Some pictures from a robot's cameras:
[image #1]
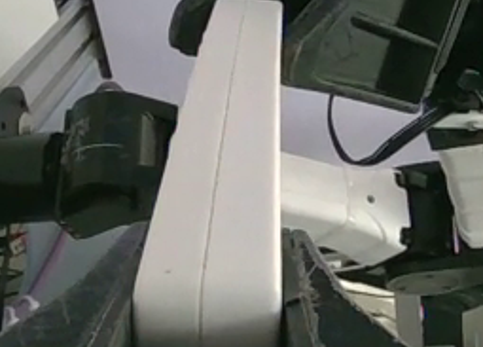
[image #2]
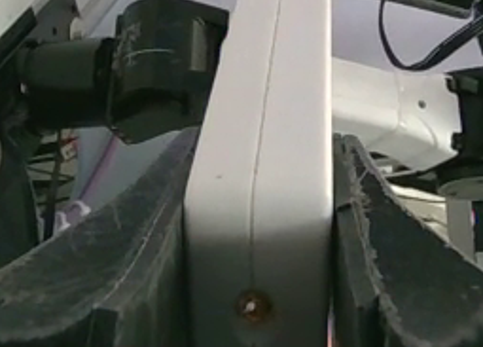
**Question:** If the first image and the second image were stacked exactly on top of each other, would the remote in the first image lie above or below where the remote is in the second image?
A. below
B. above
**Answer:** A

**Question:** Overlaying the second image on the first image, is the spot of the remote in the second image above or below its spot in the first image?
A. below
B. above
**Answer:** B

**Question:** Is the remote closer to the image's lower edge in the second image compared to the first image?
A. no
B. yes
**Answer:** A

